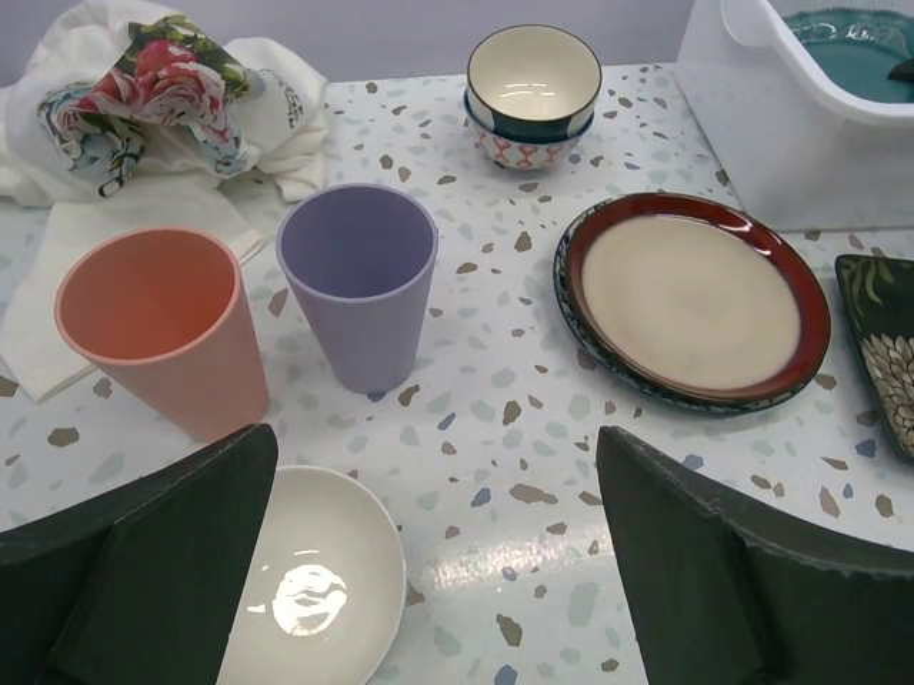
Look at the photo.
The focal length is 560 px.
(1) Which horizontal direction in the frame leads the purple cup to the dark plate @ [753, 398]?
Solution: right
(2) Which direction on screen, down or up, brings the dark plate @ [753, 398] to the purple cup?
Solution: up
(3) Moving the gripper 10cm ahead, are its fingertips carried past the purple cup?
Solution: no
